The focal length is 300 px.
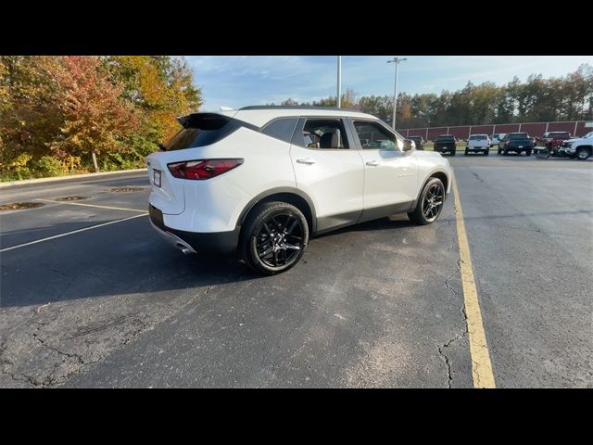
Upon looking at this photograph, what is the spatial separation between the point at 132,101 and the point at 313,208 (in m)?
21.7

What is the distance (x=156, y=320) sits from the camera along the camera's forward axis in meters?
2.67

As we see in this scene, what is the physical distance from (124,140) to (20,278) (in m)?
18.1

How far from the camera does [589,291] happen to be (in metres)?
2.99

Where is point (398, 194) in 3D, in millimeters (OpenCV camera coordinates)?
(1552, -428, 4523)

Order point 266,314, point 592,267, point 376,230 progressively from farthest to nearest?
point 376,230, point 592,267, point 266,314

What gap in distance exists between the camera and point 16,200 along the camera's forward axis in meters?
8.78

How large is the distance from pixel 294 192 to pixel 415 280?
1.66 metres

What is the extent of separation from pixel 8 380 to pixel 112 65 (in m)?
22.3

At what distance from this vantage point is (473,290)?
3039mm

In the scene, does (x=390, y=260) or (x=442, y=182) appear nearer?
(x=390, y=260)

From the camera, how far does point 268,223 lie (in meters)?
3.31

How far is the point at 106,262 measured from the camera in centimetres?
396

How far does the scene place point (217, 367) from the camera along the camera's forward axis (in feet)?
6.84

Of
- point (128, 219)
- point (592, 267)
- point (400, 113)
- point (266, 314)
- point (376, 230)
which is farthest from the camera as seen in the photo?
point (400, 113)

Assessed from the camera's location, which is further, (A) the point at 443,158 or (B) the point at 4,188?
(B) the point at 4,188

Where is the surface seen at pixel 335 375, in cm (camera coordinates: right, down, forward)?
(26, 102, 200)

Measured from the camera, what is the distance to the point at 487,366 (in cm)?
204

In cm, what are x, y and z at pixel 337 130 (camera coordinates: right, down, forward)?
(55, -122, 396)

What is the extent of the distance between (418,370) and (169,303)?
89.7 inches

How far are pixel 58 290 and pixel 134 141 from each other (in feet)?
62.9

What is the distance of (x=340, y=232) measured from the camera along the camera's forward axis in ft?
16.0

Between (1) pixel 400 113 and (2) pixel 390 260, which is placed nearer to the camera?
(2) pixel 390 260
